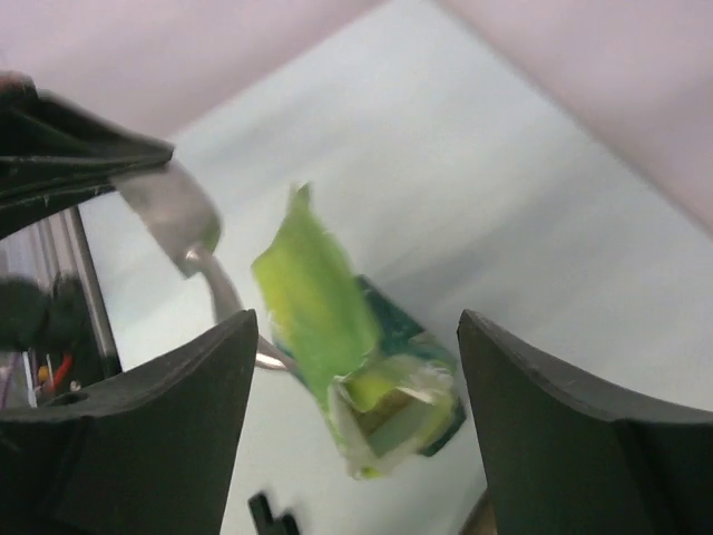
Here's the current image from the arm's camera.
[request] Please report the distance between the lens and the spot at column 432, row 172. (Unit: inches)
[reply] 23.5 in
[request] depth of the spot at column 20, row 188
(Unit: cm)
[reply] 21.5 cm
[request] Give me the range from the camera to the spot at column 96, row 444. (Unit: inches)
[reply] 2.4 in
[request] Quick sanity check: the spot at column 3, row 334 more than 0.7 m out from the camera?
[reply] no
